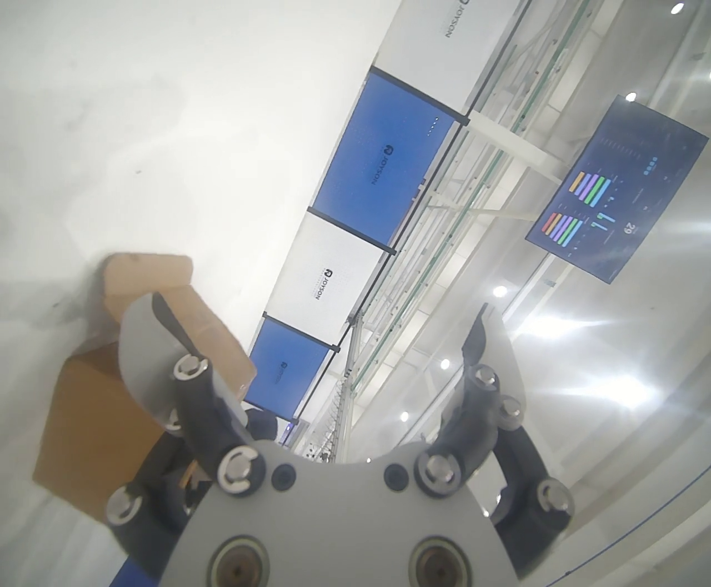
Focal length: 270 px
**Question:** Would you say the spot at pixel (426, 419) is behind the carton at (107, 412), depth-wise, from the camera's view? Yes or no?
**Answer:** yes

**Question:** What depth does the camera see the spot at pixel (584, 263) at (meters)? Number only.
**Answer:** 2.544

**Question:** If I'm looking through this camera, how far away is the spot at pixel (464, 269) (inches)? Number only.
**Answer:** 193.0

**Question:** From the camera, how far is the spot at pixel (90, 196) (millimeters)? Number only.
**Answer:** 96

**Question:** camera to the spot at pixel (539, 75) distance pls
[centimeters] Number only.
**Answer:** 338.4

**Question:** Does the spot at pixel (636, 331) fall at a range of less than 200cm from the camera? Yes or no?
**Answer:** no

